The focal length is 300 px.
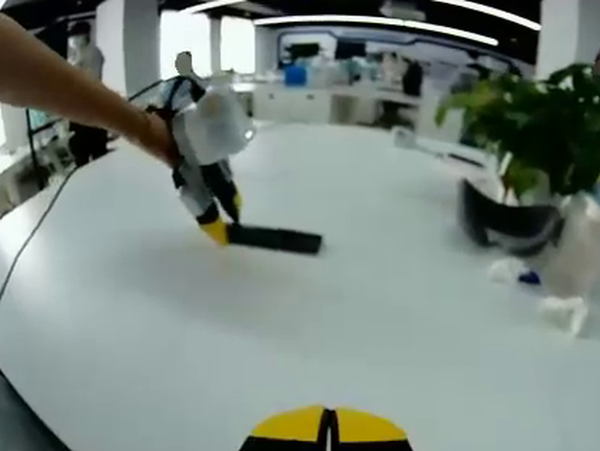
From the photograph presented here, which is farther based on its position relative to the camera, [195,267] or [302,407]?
[195,267]

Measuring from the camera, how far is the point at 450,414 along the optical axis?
18.4 cm

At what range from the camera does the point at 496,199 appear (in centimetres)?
55.5

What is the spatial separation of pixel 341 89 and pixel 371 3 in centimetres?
263.6

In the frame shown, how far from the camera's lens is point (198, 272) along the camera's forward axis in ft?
1.143

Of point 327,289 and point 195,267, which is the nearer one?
point 327,289

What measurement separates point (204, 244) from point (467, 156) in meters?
0.822

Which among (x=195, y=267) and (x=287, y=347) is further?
(x=195, y=267)

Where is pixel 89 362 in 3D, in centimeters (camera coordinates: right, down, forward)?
(-21.3, 12.6, 22.5)

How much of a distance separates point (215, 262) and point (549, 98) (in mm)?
528

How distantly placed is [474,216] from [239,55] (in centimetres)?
574.5

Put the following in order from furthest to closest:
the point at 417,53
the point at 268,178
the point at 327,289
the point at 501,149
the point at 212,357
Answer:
the point at 417,53 > the point at 268,178 > the point at 501,149 > the point at 327,289 > the point at 212,357

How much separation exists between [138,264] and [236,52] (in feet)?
18.645

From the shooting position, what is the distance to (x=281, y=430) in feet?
0.263

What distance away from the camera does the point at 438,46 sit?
12.029 ft

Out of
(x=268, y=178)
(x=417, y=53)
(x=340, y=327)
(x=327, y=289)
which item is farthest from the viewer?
(x=417, y=53)

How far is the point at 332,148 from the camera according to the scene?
81.1 centimetres

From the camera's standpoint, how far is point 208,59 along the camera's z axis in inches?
180.49

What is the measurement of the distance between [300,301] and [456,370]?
0.556 ft

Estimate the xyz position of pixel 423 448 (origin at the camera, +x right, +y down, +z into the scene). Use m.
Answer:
(0.088, 0.161, 0.162)

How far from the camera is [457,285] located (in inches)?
12.61

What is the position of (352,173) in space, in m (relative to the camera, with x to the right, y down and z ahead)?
(0.111, -0.111, 0.636)

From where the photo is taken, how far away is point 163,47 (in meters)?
3.734
